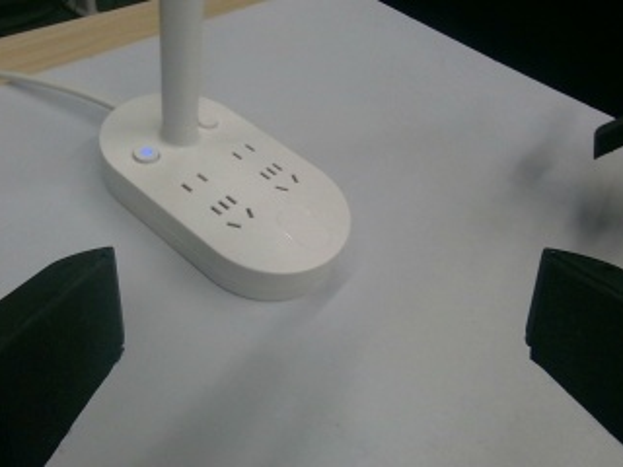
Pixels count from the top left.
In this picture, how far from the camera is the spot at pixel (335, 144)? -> Roughly 14.1 inches
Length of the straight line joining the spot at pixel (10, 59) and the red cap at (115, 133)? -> Red cap not found
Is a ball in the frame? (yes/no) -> No
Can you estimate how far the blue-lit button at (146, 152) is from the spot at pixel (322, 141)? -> Roughly 6.0 inches
